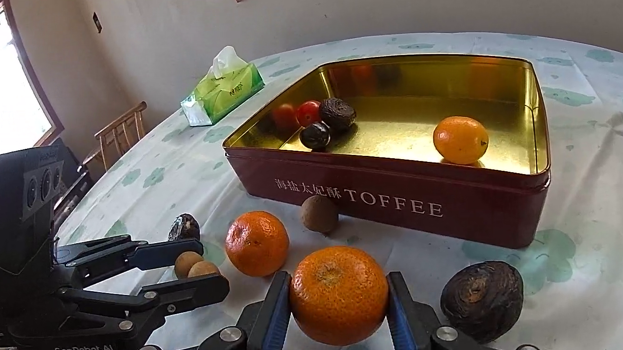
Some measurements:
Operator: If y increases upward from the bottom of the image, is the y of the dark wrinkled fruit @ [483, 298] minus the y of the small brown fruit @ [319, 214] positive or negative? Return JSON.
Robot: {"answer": "negative"}
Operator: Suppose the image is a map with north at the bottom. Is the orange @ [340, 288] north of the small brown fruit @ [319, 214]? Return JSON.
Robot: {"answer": "yes"}
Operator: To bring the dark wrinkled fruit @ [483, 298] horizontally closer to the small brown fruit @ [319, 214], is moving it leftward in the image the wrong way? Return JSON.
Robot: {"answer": "no"}
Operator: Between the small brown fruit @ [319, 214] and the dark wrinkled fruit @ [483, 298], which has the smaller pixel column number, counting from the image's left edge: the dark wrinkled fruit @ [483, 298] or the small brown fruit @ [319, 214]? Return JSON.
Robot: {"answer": "the small brown fruit"}
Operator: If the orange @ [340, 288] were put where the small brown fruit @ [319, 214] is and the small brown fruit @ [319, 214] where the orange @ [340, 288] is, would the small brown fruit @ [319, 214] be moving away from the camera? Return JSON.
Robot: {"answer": "no"}
